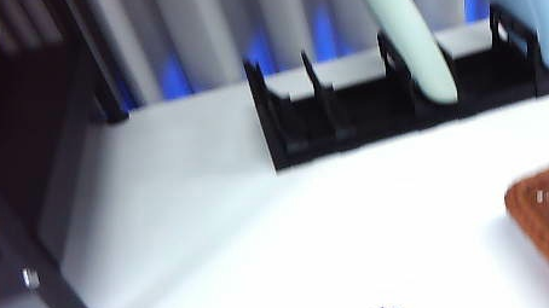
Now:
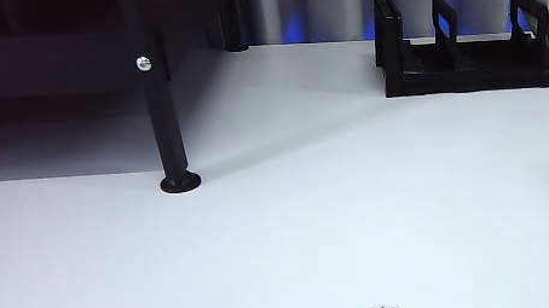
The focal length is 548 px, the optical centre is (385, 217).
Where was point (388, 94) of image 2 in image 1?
[277, 167]
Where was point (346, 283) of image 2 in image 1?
out of view
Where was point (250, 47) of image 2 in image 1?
[132, 113]
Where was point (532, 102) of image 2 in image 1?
[411, 153]
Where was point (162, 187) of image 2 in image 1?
out of view
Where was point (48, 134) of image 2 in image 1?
out of view
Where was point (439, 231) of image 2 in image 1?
out of view
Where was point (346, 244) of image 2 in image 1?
out of view
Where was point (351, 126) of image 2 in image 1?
[247, 220]
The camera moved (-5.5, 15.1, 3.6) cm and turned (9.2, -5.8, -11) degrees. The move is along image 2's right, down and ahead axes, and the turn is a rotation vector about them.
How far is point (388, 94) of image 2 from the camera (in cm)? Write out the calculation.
Same point in image 1: (277, 167)
Lens distortion: small
With the camera's turn undone = (277, 167) rotated by (-9.2, 5.8, 11) degrees = (337, 241)
Parallax in y = 241 - 94 = 147 px
Pixels from centre = 241 - 217 = 24 px
Depth = (focal length * move down - pixels from centre * move ahead) / parallax = (548 * 15.1 - 24 * 3.6) / 147 = (8274.8 - 86.4) / 147 = 8188.4 / 147 = 55.7 cm
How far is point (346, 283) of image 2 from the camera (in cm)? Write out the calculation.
Same point in image 1: out of view, so can't triangulate
Depth: about 31.1 cm
